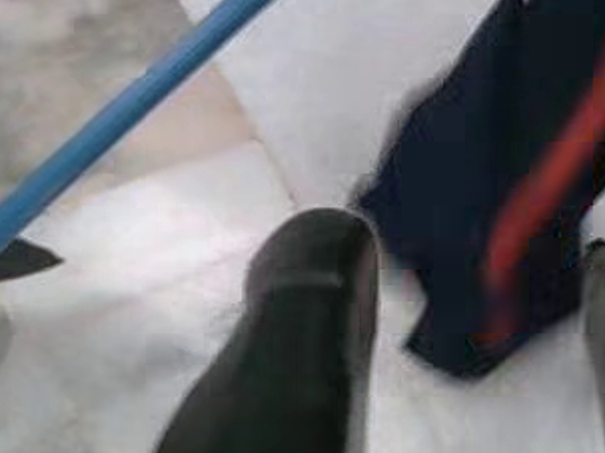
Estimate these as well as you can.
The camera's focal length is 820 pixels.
- Guess how far pixel (172, 154) is from the lens.
(A) 60cm (B) 142cm (C) 92cm
- C
- What's the z-distance of pixel (262, 122) from the camera?
(A) 92cm (B) 22cm (C) 188cm (D) 45cm
- A
- Please identify which of pixel (216, 142) and pixel (166, 80) is nearest the camera.
(A) pixel (166, 80) (B) pixel (216, 142)
- A
- Verify: pixel (490, 398) has smaller depth from the camera than pixel (360, 28).
(A) Yes (B) No
- A
- Camera distance of pixel (114, 240)?
(A) 91cm (B) 179cm
- A
